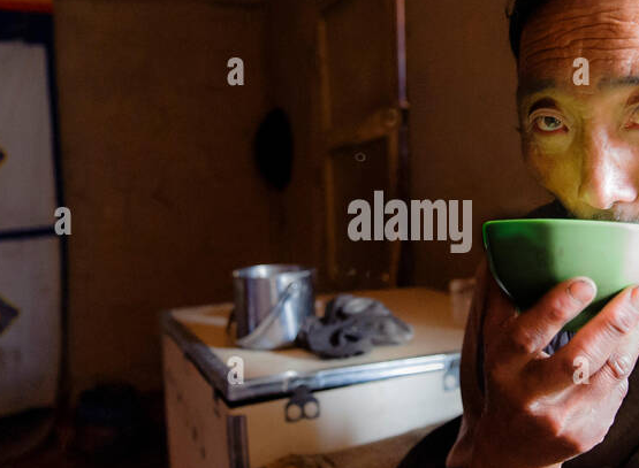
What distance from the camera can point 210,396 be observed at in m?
1.44

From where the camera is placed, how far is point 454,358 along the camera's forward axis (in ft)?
4.76

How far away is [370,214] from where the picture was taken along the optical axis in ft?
9.58

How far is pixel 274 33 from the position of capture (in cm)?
431

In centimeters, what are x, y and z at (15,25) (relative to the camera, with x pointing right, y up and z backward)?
(-163, 113, -410)

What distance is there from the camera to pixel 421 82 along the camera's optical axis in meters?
2.40

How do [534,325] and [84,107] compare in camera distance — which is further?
[84,107]

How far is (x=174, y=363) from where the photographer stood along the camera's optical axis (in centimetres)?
196

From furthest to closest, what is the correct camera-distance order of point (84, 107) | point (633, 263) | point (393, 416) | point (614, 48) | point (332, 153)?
point (84, 107), point (332, 153), point (393, 416), point (614, 48), point (633, 263)

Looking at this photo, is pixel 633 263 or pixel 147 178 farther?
pixel 147 178

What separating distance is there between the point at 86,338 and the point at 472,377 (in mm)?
3658

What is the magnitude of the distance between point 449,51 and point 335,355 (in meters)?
1.21

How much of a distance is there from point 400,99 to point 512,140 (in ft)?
2.27

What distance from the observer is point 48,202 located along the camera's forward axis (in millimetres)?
4144

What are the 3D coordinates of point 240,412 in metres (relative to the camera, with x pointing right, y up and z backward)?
(-0.14, -0.34, -1.29)

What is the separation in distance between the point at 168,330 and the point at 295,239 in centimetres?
217

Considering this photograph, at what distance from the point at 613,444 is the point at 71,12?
4231mm

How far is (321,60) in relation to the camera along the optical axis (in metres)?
3.35

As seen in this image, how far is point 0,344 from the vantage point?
3.99 meters

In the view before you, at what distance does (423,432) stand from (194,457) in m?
0.62

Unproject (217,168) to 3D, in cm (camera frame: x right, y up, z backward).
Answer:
(-62, 40, -451)

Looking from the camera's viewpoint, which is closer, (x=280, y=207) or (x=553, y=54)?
(x=553, y=54)

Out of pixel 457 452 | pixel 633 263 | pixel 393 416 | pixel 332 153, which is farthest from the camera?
pixel 332 153
